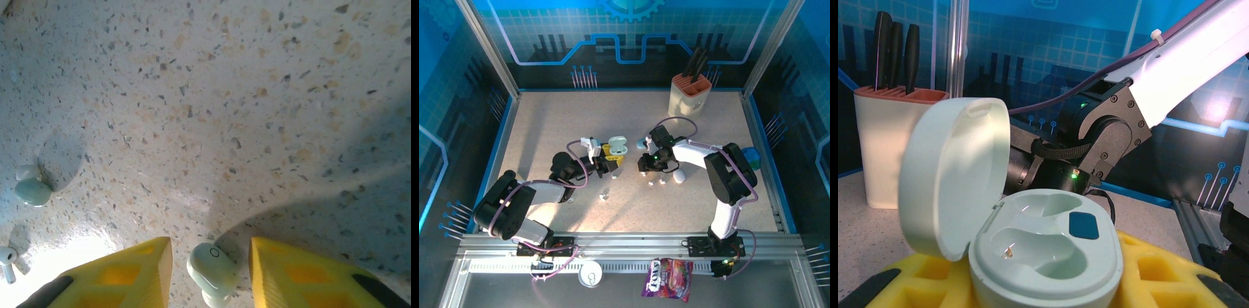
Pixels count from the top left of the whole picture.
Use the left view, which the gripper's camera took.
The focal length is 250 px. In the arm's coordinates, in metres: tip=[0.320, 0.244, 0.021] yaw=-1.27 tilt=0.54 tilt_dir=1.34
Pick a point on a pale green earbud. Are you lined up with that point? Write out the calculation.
Pale green earbud: pixel (215, 275)
Going straight down, the gripper lands at: (219, 239)
Offset right in the image: about 0.002 m
Offset up in the image: about -0.010 m
Image right, in the arm's axes = (cos(yaw), sin(yaw)) = (cos(-1.27), sin(-1.27)) = (0.296, -0.955)
Image up, in the arm's axes = (-sin(yaw), cos(yaw)) = (0.955, 0.296)
Move = offset right * image right + offset up * image up = 0.002 * (0.296, -0.955) + (-0.010) * (0.955, 0.296) = (-0.009, -0.005) m
New position = tip + move = (0.320, 0.244) + (-0.009, -0.005) = (0.311, 0.239) m
Length of the move = sqrt((-0.009)^2 + (-0.005)^2) = 0.010 m
Lined up (within 0.02 m)? 0.010 < 0.02, so yes
